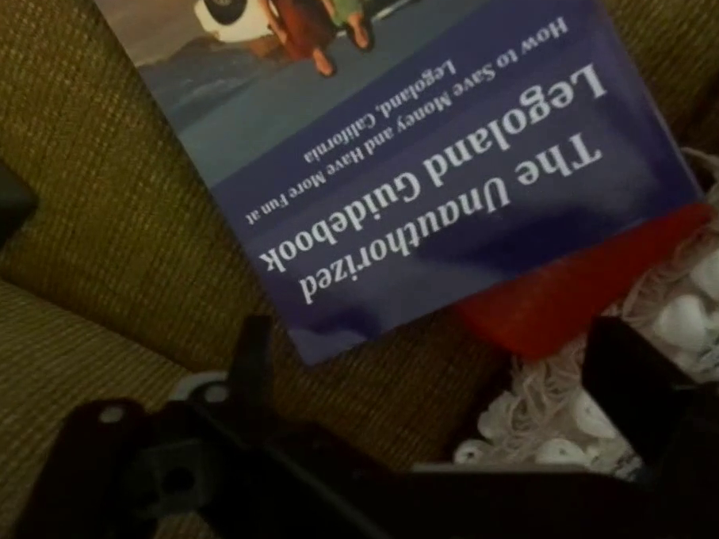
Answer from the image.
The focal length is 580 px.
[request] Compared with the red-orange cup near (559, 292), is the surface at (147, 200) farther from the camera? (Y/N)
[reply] Y
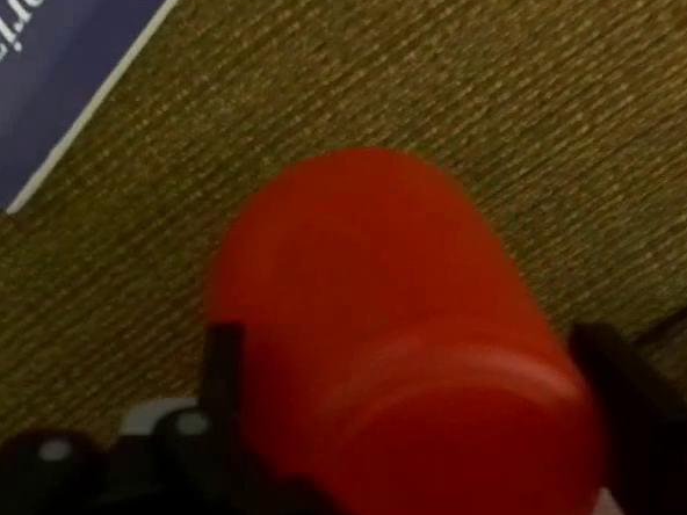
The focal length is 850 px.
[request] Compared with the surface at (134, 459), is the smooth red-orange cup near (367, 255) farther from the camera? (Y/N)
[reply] Y
